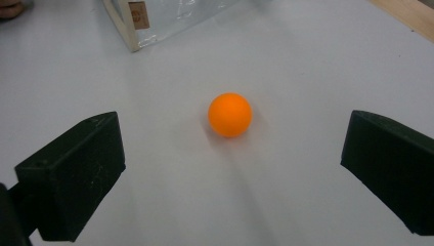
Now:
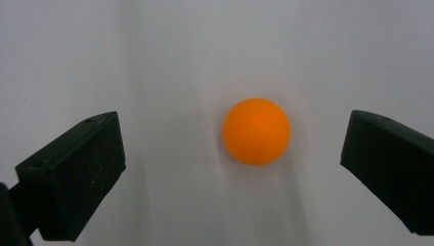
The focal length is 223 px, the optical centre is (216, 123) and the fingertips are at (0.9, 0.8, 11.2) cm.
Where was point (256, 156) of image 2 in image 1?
[232, 127]
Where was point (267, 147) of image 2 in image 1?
[238, 119]
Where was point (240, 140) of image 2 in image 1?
[220, 118]
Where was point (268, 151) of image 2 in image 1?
[239, 122]
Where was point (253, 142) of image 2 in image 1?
[229, 117]
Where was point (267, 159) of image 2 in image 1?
[239, 130]
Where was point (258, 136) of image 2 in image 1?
[231, 112]
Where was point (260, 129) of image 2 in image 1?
[232, 108]
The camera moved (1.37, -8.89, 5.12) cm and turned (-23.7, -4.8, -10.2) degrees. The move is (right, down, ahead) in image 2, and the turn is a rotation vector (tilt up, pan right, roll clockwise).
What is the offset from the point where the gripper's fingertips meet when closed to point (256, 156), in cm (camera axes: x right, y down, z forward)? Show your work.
In image 1: (232, 127)
Lens distortion: small
Without the rotation = (232, 127) rotated by (23.7, 4.8, 10.2) degrees = (261, 35)
Parallax in y = 35 - 156 = -121 px
Pixels from centre = 35 - 123 = -88 px
Depth = (focal length × move down - pixels from centre × move ahead) / parallax = (223 × (-8.89) - (-88) × 5.12) / (-121) = (-1982.47 - (-450.56)) / (-121) = -1531.91 / (-121) = 12.7 cm
Right of the camera = (x - centre x) × depth / focal length = (256 - 216) × 12.7 / 223 = 2.3 cm
Down from the camera = (y - centre y) × depth / focal length = (156 - 123) × 12.7 / 223 = 1.9 cm
From the fingertips = (right, down, depth) - fingertips = (2.3, 1.9, 12.7) - (0.9, 0.8, 11.2) = (1.4, 1.1, 1.5) cm
Would closing now pinch that exact spot? maybe
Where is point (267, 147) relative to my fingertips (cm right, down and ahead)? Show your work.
In image 1: (238, 119)
Lens distortion: small
Without the rotation = (238, 119) rotated by (23.7, 4.8, 10.2) degrees = (270, 27)
Parallax in y = 27 - 147 = -120 px
Pixels from centre = 27 - 123 = -96 px
Depth = (focal length × move down - pixels from centre × move ahead) / parallax = (223 × (-8.89) - (-96) × 5.12) / (-120) = (-1982.47 - (-491.52)) / (-120) = -1490.95 / (-120) = 12.4 cm
Right of the camera = (x - centre x) × depth / focal length = (267 - 216) × 12.4 / 223 = 2.8 cm
Down from the camera = (y - centre y) × depth / focal length = (147 - 123) × 12.4 / 223 = 1.3 cm
From the fingertips = (right, down, depth) - fingertips = (2.8, 1.3, 12.4) - (0.9, 0.8, 11.2) = (1.9, 0.5, 1.2) cm
Would closing now pinch that exact spot? maybe
